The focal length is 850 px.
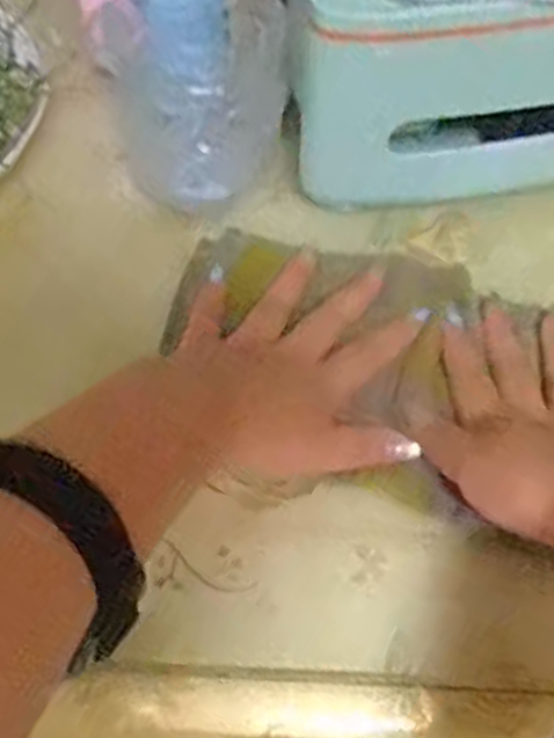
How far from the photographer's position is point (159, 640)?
341 mm

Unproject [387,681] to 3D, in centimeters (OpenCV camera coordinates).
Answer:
(4.5, 12.9, 33.5)

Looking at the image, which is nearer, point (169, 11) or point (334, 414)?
point (334, 414)

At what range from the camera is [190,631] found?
0.345m

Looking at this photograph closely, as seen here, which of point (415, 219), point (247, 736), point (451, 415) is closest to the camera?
point (247, 736)

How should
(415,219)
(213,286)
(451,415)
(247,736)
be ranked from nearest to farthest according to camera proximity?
(247,736)
(451,415)
(213,286)
(415,219)

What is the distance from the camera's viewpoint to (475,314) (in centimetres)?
42.5

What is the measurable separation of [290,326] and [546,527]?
0.155 metres

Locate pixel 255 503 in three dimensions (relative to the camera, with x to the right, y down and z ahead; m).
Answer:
(-0.010, 0.061, 0.375)

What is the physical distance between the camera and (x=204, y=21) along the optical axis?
46.5 cm

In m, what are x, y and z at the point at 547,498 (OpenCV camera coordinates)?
(0.105, 0.052, 0.333)

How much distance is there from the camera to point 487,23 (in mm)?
385

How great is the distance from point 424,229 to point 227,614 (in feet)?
0.790

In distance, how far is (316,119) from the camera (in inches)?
16.59

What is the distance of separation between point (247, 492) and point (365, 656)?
0.089 metres

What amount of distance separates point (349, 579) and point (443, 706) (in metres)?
0.065

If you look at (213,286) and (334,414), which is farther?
(213,286)

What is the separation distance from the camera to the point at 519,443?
36.1cm

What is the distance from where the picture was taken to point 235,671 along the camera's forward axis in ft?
1.103

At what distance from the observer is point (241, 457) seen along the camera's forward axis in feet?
1.248

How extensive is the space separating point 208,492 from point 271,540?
3.6cm

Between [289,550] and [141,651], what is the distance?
78 millimetres

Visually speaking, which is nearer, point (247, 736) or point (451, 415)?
point (247, 736)
